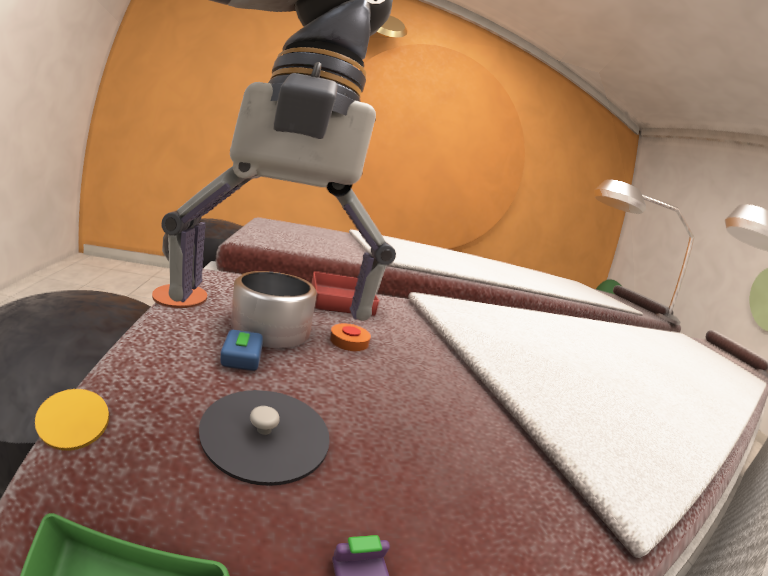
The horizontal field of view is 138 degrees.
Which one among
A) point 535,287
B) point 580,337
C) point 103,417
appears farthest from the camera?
point 535,287

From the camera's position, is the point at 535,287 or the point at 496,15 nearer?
the point at 535,287

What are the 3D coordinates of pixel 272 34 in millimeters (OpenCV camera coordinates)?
(-962, -2188, 2016)

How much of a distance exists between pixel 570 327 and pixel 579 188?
337.2cm

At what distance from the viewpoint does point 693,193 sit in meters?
2.504

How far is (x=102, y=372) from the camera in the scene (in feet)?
0.777

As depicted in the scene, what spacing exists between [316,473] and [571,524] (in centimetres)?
23.7

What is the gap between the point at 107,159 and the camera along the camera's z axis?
1955 mm

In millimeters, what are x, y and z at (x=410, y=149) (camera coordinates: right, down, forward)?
(233, -1220, 2617)

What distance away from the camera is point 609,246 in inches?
145.43

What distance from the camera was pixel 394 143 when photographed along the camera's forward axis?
2567mm

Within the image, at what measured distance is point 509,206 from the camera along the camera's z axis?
3.036m

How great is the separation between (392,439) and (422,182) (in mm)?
2708

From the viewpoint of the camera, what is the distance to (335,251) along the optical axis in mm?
1114

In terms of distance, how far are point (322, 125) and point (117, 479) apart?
0.272 meters

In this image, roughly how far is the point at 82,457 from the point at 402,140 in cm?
284.4

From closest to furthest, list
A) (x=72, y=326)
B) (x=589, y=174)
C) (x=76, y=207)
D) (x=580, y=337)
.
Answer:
(x=72, y=326) → (x=580, y=337) → (x=76, y=207) → (x=589, y=174)

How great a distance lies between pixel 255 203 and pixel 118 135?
5.115ft

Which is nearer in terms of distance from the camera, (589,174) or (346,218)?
(346,218)

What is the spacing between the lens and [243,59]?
2.038 m

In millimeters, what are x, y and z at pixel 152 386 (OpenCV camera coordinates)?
(-236, 101, 254)

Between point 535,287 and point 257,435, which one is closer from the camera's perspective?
point 257,435

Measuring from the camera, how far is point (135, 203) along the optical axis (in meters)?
2.178
